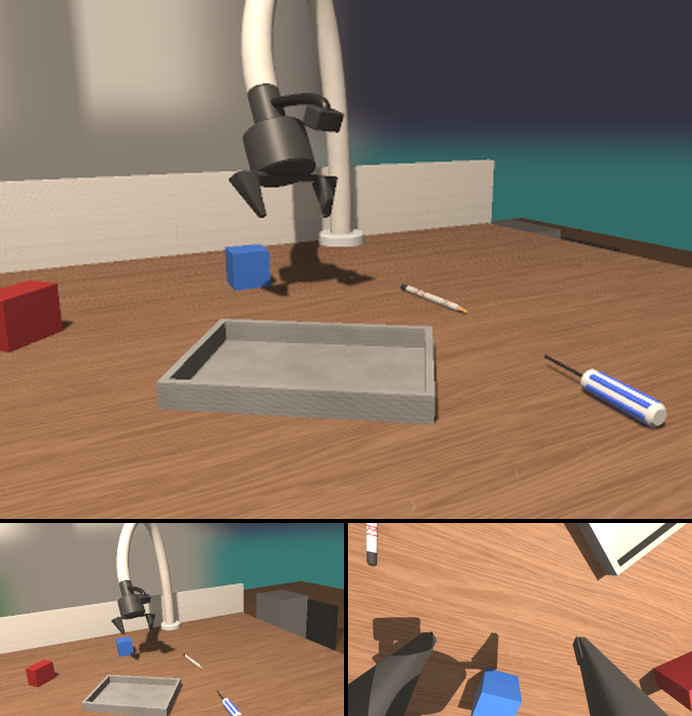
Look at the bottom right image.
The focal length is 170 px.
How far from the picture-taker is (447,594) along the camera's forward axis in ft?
0.698

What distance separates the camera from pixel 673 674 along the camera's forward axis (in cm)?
26.0

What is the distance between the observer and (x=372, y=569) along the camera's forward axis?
195 mm

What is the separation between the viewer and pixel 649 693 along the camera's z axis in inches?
11.84

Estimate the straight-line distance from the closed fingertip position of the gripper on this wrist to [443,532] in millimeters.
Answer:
159

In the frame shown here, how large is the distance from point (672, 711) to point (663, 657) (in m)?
0.131

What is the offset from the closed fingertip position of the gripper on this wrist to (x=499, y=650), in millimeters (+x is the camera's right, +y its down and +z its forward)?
(-20, 33, 130)

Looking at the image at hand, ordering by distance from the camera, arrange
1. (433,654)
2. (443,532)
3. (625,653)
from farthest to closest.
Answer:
1. (625,653)
2. (433,654)
3. (443,532)

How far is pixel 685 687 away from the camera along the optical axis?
236 millimetres

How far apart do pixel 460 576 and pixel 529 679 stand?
184 mm

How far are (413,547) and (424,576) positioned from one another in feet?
0.114

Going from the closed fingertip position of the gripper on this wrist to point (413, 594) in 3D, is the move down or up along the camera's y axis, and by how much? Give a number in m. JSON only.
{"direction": "up", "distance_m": 0.045}

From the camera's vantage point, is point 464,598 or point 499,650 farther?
point 499,650

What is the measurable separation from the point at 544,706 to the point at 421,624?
0.234 m

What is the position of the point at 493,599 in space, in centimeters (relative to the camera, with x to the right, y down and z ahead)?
(-3.6, -2.6, 22.1)

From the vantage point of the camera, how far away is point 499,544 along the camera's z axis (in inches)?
7.94

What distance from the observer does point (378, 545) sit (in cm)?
18.9

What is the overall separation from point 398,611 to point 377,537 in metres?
0.087

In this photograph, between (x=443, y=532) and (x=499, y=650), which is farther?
(x=499, y=650)

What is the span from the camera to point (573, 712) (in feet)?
0.968

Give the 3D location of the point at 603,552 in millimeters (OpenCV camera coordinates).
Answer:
(99, -80, 198)

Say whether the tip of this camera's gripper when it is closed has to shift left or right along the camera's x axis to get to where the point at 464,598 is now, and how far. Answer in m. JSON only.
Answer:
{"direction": "left", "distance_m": 0.062}

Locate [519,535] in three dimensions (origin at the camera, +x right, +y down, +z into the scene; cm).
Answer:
(0.0, -10.3, 20.1)

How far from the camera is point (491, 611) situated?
0.225m

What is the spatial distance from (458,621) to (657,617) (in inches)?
11.70

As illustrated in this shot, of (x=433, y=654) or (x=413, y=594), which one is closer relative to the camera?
(x=413, y=594)

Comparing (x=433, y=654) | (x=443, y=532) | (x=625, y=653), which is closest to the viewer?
(x=443, y=532)
